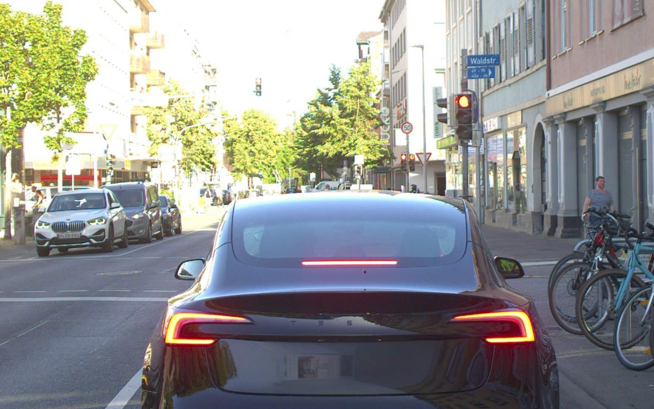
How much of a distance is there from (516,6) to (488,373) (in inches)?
1722

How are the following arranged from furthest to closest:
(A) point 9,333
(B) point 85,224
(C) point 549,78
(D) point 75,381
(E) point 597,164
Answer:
(C) point 549,78, (E) point 597,164, (B) point 85,224, (A) point 9,333, (D) point 75,381

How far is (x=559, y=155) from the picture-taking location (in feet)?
129

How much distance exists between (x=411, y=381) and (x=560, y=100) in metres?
35.1

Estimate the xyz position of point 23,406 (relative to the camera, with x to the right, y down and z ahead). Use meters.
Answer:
(-2.07, 1.36, 9.82)

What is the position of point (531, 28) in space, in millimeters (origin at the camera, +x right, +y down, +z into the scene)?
(6419, -5477, 45036)

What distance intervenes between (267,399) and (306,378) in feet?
0.74

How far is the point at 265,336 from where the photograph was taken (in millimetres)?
5762

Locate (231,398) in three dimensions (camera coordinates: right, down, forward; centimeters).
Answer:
(-38, 76, 568)

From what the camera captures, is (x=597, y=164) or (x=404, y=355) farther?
(x=597, y=164)

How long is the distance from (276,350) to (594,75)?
30058 millimetres

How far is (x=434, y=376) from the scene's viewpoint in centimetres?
568

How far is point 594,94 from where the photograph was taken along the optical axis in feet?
113

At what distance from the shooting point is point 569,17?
3879cm

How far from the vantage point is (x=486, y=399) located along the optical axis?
5.57 m

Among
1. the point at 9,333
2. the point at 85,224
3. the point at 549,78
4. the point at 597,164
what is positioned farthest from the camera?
the point at 549,78

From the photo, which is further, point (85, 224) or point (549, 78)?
point (549, 78)

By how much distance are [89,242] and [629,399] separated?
25.9m

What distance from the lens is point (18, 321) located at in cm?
1632

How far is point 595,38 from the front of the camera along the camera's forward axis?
34935 mm

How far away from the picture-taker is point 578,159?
122 feet

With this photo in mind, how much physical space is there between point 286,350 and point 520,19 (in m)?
43.2
